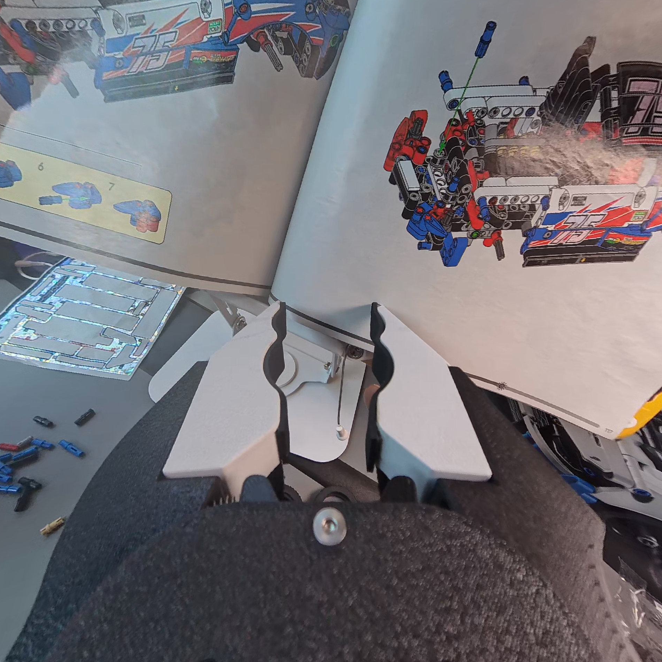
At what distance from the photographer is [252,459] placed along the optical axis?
0.217 ft

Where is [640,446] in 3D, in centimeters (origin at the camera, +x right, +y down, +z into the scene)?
(22.9, 8.6, 20.7)

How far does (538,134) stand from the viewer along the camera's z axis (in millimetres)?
113

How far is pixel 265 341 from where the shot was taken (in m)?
0.103

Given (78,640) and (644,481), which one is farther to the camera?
(644,481)

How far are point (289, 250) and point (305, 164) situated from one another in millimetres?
46

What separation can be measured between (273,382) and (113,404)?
0.929 feet

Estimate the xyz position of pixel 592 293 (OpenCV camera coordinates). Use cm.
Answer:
(11.8, -1.7, 12.6)

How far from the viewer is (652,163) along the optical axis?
0.110 meters

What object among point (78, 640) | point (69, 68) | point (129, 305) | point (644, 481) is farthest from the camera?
point (129, 305)

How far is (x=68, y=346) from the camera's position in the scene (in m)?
0.315

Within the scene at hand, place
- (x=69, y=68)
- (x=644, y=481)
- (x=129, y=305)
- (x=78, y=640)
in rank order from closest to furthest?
(x=78, y=640), (x=69, y=68), (x=644, y=481), (x=129, y=305)

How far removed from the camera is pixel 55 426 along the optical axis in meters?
0.263

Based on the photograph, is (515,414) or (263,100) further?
(515,414)

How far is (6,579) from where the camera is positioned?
0.630ft

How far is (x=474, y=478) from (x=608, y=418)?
0.139 metres

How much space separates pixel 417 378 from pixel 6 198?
20.0 cm

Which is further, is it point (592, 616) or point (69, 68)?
point (69, 68)

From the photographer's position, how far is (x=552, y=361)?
0.138 metres

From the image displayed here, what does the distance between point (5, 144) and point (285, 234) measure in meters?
0.131

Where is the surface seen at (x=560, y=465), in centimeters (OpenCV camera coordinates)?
(21.1, 12.4, 25.7)

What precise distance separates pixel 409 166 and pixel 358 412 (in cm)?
26.7

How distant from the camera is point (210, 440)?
0.068 metres
